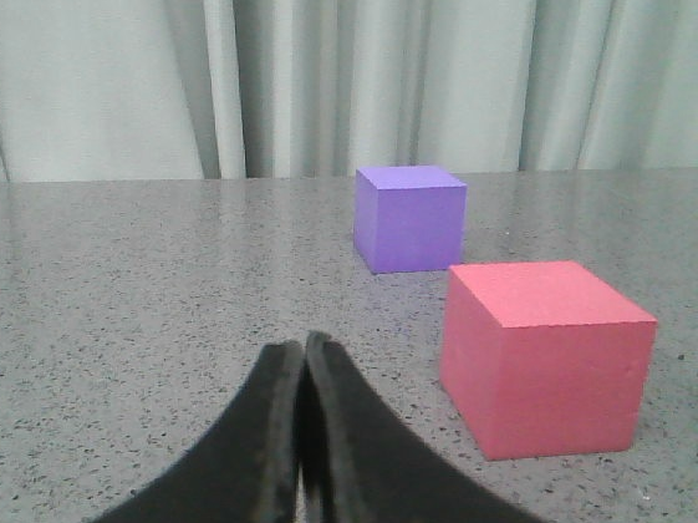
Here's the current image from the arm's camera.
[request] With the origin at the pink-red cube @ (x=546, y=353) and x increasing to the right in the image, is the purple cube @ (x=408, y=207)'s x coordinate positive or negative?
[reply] Negative.
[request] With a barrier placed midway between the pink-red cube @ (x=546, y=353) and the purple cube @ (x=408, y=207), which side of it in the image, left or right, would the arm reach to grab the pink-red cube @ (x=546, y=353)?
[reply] Right.
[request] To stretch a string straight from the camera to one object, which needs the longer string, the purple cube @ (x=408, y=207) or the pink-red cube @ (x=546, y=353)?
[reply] The purple cube.
